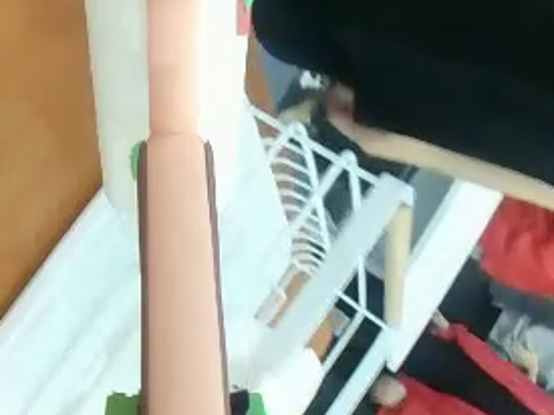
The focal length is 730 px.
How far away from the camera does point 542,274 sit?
219.0 centimetres

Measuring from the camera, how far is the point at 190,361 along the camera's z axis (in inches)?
5.08

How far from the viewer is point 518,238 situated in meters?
2.183

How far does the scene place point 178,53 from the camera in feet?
0.512

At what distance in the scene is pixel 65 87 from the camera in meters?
0.337

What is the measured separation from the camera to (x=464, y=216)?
1315 mm

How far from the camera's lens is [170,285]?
139 mm

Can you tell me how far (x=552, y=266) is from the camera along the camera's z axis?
7.055 ft
